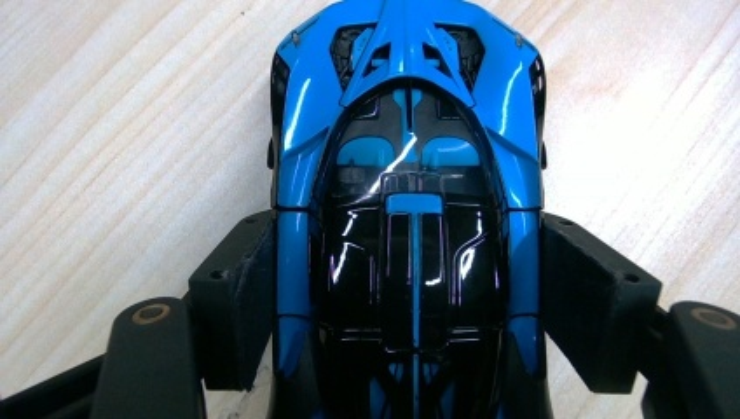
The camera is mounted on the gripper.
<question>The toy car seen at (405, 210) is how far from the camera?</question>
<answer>About 0.075 meters from the camera.</answer>
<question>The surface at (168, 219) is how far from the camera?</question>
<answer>About 0.119 meters from the camera.</answer>
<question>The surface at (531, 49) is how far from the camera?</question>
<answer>About 0.081 meters from the camera.</answer>
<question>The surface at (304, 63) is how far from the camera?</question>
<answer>About 0.081 meters from the camera.</answer>
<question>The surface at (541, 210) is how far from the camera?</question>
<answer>About 0.079 meters from the camera.</answer>
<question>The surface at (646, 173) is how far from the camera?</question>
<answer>About 0.112 meters from the camera.</answer>
